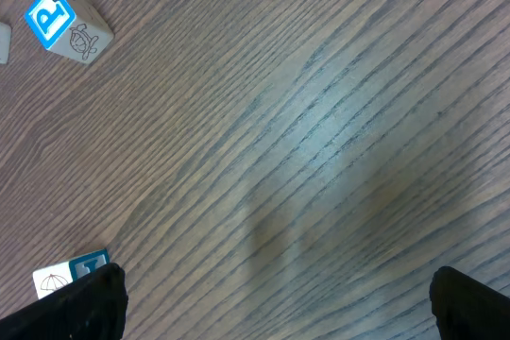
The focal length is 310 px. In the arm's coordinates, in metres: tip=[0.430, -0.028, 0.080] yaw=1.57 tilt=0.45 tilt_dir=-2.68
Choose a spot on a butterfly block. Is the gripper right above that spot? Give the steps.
Butterfly block: at (59, 274)
Spot straight below the gripper: (317, 223)
Gap right in the image ≈ -0.160 m
Gap up in the image ≈ -0.035 m
Image right, in the arm's axes = (cos(yaw), sin(yaw)) = (cos(1.57), sin(1.57)) = (0.001, 1.000)
Image up, in the arm's axes = (-sin(yaw), cos(yaw)) = (-1.000, 0.001)
Move = gap right × image right + gap up × image up = -0.160 × (0.001, 1.000) + (-0.035) × (-1.000, 0.001) = (0.035, -0.160) m
Target = tip + move = (0.430, -0.028) + (0.035, -0.160) = (0.465, -0.188) m
Distance to move = √(0.035² + (-0.160)²) = 0.164 m
Lined up (within 0.02 m)? 0.164 ≥ 0.02, so no
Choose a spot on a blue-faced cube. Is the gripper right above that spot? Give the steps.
Blue-faced cube: at (66, 23)
Spot straight below the gripper: (317, 223)
Gap right in the image ≈ -0.153 m
Gap up in the image ≈ 0.122 m
Image right, in the arm's axes = (cos(yaw), sin(yaw)) = (cos(1.57), sin(1.57)) = (0.001, 1.000)
Image up, in the arm's axes = (-sin(yaw), cos(yaw)) = (-1.000, 0.001)
Move = gap right × image right + gap up × image up = -0.153 × (0.001, 1.000) + 0.122 × (-1.000, 0.001) = (-0.122, -0.153) m
Target = tip + move = (0.430, -0.028) + (-0.122, -0.153) = (0.308, -0.181) m
Distance to move = √((-0.122)² + (-0.153)²) = 0.196 m
Lined up (within 0.02 m)? 0.196 ≥ 0.02, so no
